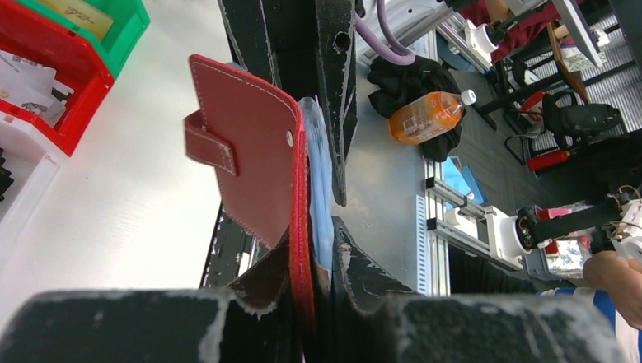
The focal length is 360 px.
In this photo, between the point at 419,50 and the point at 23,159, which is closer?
the point at 23,159

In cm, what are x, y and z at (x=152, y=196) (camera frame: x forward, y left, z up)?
(47.6, 22.5, -2.0)

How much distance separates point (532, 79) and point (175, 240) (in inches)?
190.07

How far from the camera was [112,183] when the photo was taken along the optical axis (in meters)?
0.448

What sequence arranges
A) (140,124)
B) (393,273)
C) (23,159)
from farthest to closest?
(393,273) > (140,124) > (23,159)

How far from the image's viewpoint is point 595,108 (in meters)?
3.462

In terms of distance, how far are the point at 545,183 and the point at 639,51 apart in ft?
5.237

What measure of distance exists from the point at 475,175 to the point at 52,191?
3188mm

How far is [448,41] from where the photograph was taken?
1368 millimetres

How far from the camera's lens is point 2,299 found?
35.4 cm

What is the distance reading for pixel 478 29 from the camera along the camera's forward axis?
1.374m

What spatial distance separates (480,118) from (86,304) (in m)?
3.987

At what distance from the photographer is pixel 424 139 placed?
33.71 inches

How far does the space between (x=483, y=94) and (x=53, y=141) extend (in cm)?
418.9

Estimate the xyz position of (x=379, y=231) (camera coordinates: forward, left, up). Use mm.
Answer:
(744, -122, -105)

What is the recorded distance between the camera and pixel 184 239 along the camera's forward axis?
485mm

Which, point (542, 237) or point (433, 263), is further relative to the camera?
point (542, 237)

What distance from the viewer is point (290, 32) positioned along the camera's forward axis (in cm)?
17.3

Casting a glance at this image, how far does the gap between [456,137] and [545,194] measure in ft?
12.918

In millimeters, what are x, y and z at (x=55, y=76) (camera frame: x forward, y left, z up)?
(436, 328, 130)

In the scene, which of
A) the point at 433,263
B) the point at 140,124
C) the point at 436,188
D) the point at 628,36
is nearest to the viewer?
the point at 140,124

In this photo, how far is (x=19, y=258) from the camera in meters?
0.371

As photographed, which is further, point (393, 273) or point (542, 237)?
point (542, 237)
